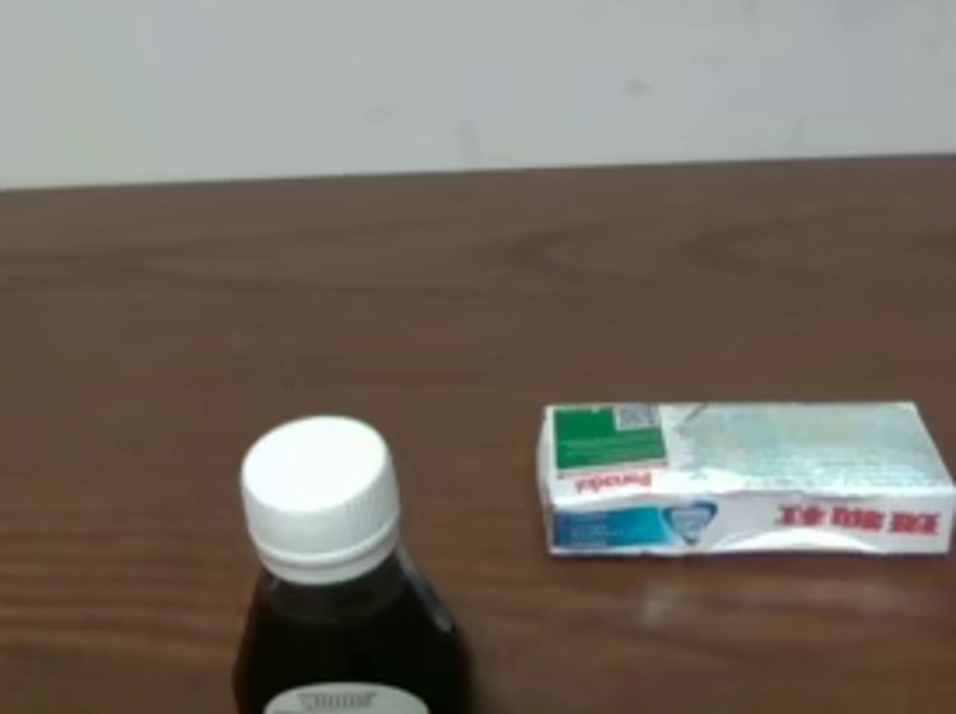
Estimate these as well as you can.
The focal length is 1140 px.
<question>To bring the box at (677, 477) to the bottle, should the robot move it toward the left or the right side of the image?</question>
<answer>Left</answer>
<question>Compared with the bottle, is the box at (677, 477) down or up in the picture?</question>
<answer>Up</answer>
<question>Is the box at (677, 477) narrow enough to grasp if the fingers open to 1.2 inches? Return a boolean.</question>
<answer>False</answer>
